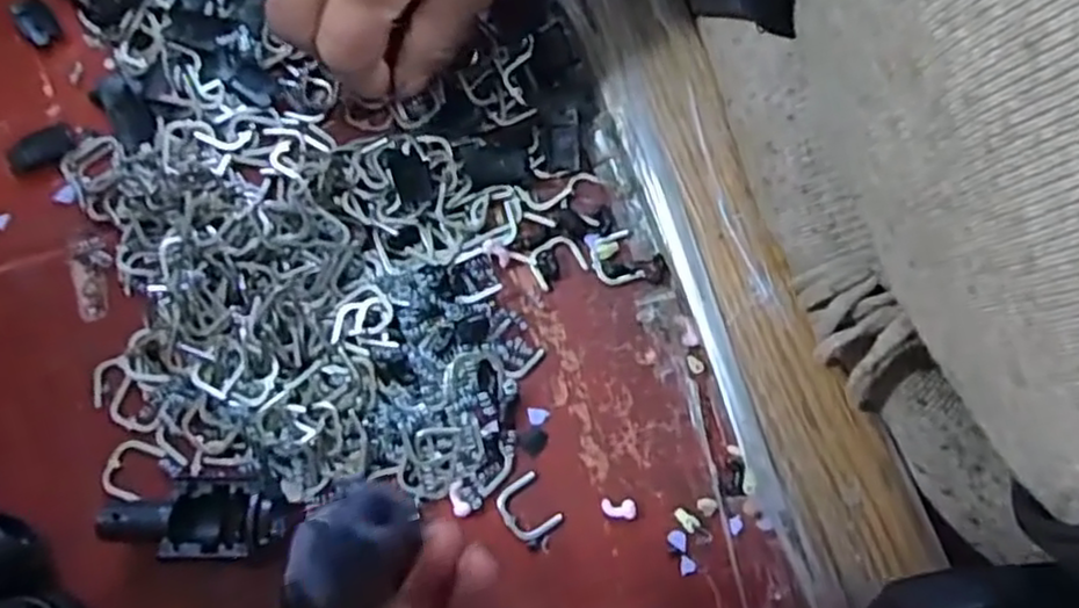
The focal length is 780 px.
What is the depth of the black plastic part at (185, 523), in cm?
24.4
